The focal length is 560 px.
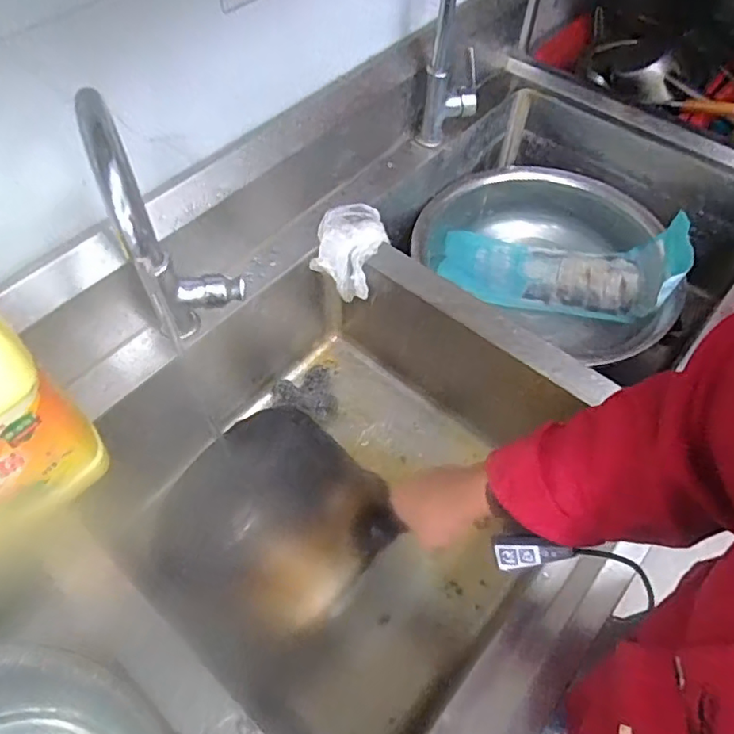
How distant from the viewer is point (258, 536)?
0.601 m

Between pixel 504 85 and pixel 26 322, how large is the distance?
3.410 feet

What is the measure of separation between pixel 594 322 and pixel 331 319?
0.476 metres

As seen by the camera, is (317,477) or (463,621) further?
(463,621)

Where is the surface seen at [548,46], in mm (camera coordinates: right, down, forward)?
(408, -719, 1254)

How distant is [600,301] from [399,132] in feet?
1.540

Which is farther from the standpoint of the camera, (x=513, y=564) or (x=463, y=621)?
(x=463, y=621)

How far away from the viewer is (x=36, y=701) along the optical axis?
2.233 feet

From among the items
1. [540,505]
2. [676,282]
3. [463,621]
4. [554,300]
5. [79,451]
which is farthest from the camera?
[554,300]

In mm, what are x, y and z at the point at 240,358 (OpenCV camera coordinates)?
(-219, -14, 970)

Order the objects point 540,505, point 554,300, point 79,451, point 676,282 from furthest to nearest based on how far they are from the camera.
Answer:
point 554,300 → point 676,282 → point 79,451 → point 540,505

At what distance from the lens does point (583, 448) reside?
41.5cm

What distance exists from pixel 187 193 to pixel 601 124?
818 mm

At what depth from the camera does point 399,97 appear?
946 millimetres

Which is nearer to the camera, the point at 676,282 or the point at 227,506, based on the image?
the point at 227,506

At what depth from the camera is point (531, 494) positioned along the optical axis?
44.3cm

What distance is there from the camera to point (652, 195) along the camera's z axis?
1079mm

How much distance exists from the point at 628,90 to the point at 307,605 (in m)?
1.214

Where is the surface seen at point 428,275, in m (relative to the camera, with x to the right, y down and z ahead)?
(0.093, -0.138, 0.846)

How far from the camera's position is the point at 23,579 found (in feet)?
2.289

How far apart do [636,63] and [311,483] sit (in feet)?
4.116

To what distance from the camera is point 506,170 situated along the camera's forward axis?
1.160m

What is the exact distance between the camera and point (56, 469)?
574 mm
